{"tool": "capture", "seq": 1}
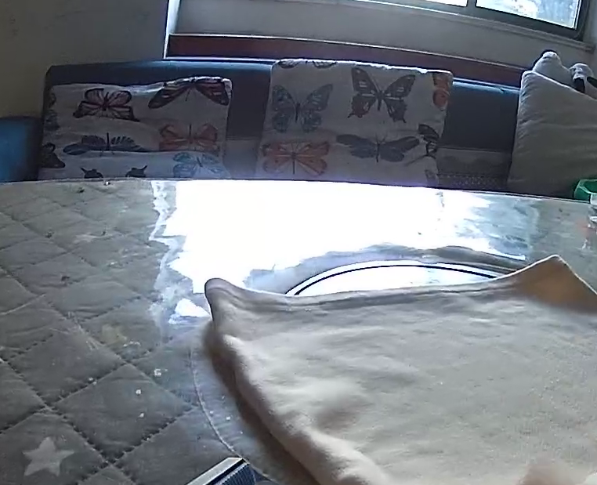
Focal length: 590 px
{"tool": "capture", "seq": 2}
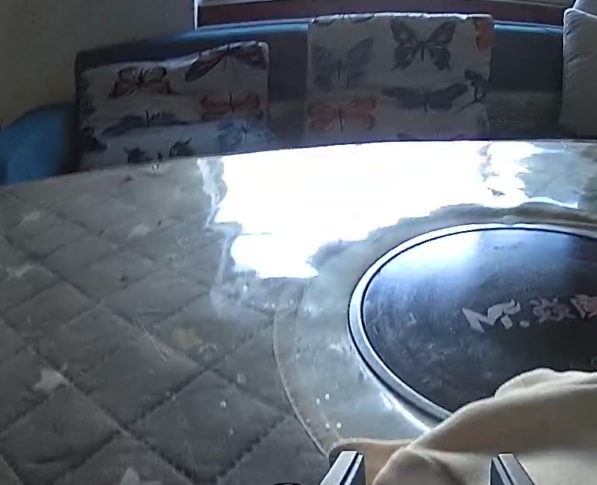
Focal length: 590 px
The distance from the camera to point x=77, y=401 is 0.27m.
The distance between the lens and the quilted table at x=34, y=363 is 0.30m.
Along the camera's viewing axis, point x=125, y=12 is 1.89m out.
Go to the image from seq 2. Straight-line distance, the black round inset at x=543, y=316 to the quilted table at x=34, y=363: 0.29m.
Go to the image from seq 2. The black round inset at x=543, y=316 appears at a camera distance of 0.31m.
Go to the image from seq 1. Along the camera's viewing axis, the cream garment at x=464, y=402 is 0.28m out.
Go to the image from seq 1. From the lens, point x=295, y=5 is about 2.53m away.
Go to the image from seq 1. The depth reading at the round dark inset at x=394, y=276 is 0.43m.
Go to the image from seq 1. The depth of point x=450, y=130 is 2.01m.
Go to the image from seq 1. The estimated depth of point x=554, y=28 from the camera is 2.75m.
